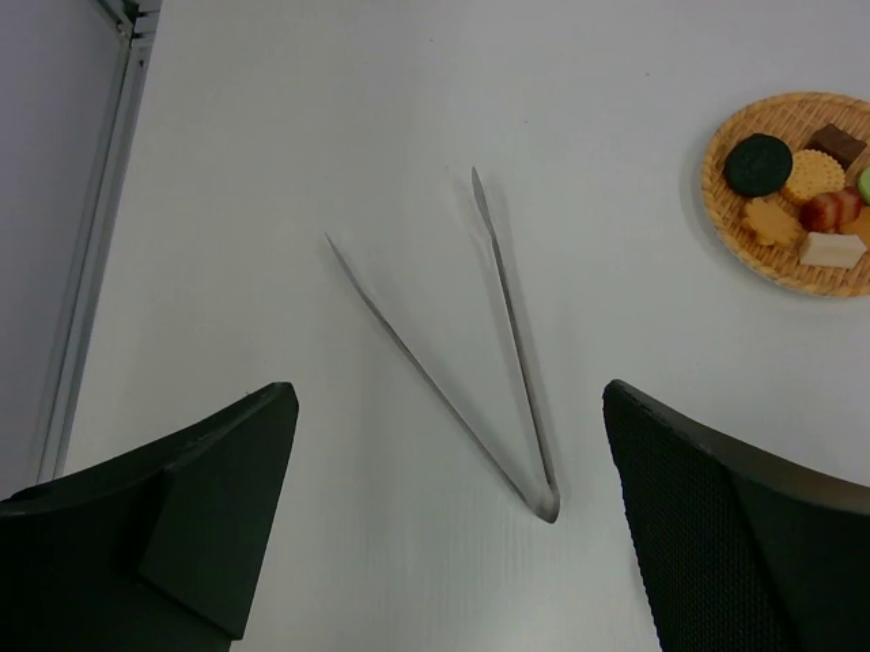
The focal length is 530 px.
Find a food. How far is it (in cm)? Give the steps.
Pixel: (817, 175)
Edge pixels: (792, 172), (841, 189)
Size in pixels = √((841 − 792)² + (189 − 172)²) = 52 px
Physical size ≈ 3.8 cm
Depth = focal length × physical size / size in pixels = 530 × 3.8 / 52 = 38.7 cm
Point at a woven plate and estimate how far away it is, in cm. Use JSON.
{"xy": [793, 116], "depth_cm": 43.3}
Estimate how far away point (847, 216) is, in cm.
39.4
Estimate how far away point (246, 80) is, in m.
0.520
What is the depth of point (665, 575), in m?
0.108
